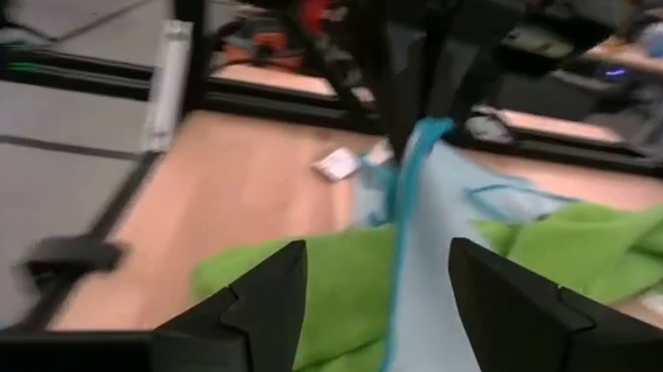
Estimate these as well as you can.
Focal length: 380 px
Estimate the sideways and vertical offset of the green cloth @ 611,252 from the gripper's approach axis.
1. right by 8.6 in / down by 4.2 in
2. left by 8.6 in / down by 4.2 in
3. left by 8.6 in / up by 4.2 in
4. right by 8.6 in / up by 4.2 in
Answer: 1.
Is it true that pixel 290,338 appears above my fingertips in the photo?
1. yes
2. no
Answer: 2.
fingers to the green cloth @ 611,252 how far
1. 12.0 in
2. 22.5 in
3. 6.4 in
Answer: 1.
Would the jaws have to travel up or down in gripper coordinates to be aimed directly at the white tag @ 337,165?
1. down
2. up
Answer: 1.
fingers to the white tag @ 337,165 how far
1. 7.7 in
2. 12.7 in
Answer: 2.
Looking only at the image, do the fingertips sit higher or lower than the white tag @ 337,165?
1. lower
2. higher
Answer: 1.
